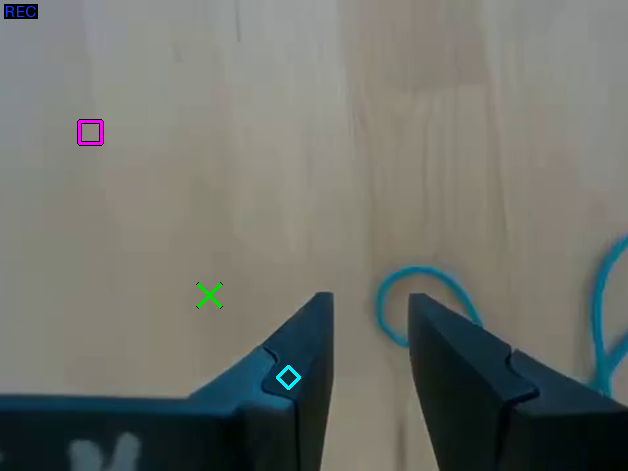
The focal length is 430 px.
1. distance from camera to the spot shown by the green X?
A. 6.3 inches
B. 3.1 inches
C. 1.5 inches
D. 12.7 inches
A. 6.3 inches
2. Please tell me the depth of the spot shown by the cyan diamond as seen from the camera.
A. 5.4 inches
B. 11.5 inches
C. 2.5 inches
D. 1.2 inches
C. 2.5 inches
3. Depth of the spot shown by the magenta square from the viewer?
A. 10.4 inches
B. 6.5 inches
B. 6.5 inches
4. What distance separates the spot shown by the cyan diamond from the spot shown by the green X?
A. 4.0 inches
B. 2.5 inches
A. 4.0 inches
